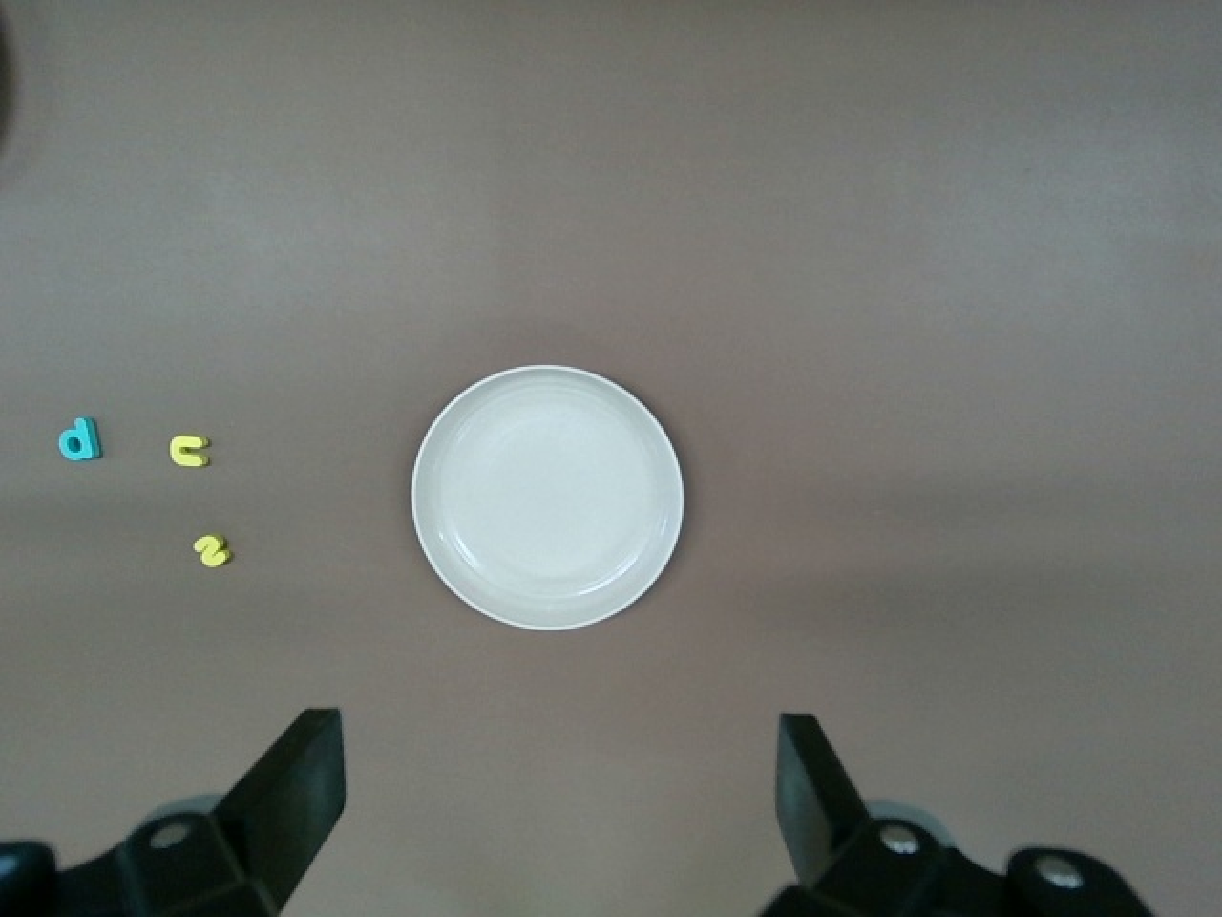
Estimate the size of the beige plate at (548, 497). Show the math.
True size ~ 20.0 cm
Opposite edges: (411, 497), (684, 497)
Size in pixels = 684 - 411 = 273 px
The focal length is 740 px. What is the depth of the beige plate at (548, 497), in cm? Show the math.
Distance = focal length * true size / size in pixels = 740 * 20.0 / 273 = 54.2 cm
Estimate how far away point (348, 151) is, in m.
0.522
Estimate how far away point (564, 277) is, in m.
0.535
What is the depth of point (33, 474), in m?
0.568
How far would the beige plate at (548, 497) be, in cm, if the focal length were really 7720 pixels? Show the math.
Distance = focal length * true size / size in pixels = 7720 * 20.0 / 273 = 565.6 cm
